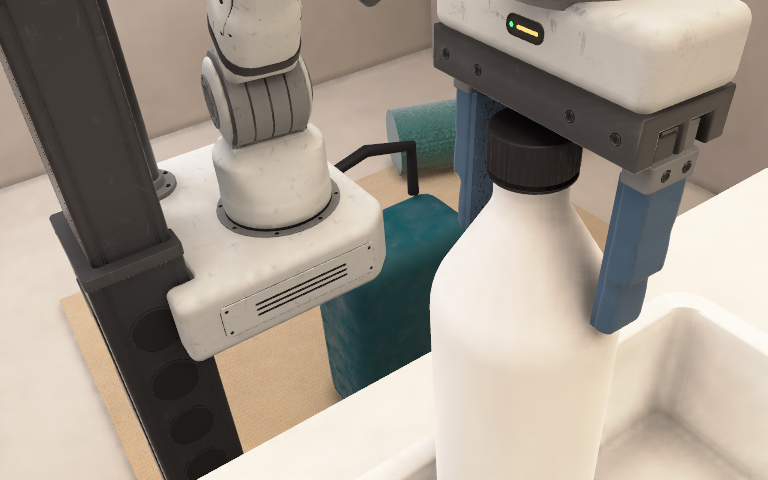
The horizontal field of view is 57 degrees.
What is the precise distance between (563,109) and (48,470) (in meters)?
1.865

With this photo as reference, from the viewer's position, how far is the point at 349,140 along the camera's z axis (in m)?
3.021

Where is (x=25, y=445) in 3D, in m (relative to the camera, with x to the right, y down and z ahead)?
(-0.931, 0.534, 1.823)

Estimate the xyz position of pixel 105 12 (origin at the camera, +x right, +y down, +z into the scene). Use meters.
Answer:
(-0.330, -0.270, 0.832)

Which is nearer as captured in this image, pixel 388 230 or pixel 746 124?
pixel 388 230

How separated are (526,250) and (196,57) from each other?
120.12 inches

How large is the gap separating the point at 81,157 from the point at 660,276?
63.4 cm

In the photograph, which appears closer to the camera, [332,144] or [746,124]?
[746,124]

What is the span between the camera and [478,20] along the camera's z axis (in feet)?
0.875

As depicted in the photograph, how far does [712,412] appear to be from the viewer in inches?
22.76

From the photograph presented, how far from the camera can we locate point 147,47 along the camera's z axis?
2.957m

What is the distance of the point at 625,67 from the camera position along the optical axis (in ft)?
0.708

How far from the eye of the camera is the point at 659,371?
1.954 ft

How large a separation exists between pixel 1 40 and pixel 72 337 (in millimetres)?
1716

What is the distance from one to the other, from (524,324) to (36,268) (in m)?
2.491

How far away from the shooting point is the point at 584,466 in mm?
357

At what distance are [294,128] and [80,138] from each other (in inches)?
9.84

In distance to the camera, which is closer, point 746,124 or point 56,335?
point 56,335

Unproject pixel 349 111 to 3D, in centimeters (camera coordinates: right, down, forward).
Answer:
(-15.9, -59.4, 324.4)

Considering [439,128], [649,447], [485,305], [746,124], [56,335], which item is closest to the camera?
[485,305]

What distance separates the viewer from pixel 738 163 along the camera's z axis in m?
2.379

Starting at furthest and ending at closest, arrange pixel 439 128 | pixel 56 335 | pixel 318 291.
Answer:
pixel 439 128, pixel 56 335, pixel 318 291

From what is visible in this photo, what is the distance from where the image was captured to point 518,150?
268mm
